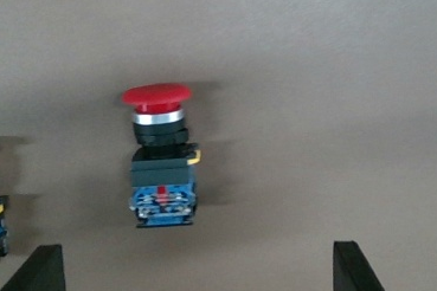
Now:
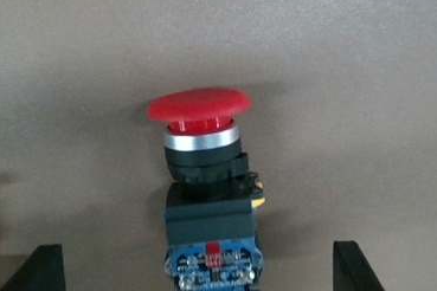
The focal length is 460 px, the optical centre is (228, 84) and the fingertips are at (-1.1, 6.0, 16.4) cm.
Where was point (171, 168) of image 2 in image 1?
[136, 136]
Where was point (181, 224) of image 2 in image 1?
[141, 173]
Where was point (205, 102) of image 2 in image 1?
[161, 93]
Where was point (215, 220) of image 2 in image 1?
[163, 171]
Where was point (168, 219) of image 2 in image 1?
[132, 169]
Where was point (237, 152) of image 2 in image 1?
[180, 127]
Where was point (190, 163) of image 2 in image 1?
[148, 133]
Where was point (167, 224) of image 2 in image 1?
[132, 173]
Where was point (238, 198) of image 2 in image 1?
[180, 157]
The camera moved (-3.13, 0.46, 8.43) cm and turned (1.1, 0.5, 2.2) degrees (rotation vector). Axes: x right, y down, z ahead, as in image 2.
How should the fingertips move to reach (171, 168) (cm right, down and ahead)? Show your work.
Same point in image 1: (136, 136)
Lens distortion: small
Without the rotation = (136, 136) rotated by (-1.1, -0.5, -2.2) degrees = (134, 149)
Shift in x = 134 - 171 = -37 px
Pixels from centre = 134 - 228 = -94 px
Depth = (focal length · move right - pixels from centre · move ahead) / shift = (460 · (-3.13) - (-94) · 8.43) / (-37) = (-1439.8 - (-792.42)) / (-37) = -647.38 / (-37) = 17.5 cm
Right of the camera = (x - centre x) · depth / focal length = (171 - 228) · 17.5 / 460 = -2.2 cm
Down from the camera = (y - centre y) · depth / focal length = (168 - 84) · 17.5 / 460 = 3.2 cm
From the fingertips = (right, down, depth) - fingertips = (-2.2, 3.2, 17.5) - (-1.1, 6.0, 16.4) = (-1.1, -2.8, 1.1) cm
Between the fingers? no
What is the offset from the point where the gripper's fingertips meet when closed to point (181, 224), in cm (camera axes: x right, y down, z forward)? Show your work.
Same point in image 1: (141, 173)
Lens distortion: small
Without the rotation = (141, 173) rotated by (-1.1, -0.5, -2.2) degrees = (140, 186)
Shift in x = 140 - 181 = -41 px
Pixels from centre = 140 - 228 = -88 px
Depth = (focal length · move right - pixels from centre · move ahead) / shift = (460 · (-3.13) - (-88) · 8.43) / (-41) = (-1439.8 - (-741.84)) / (-41) = -697.96 / (-41) = 17.0 cm
Right of the camera = (x - centre x) · depth / focal length = (181 - 228) · 17.0 / 460 = -1.7 cm
Down from the camera = (y - centre y) · depth / focal length = (224 - 84) · 17.0 / 460 = 5.2 cm
From the fingertips = (right, down, depth) - fingertips = (-1.7, 5.2, 17.0) - (-1.1, 6.0, 16.4) = (-0.6, -0.8, 0.6) cm
Between the fingers? maybe
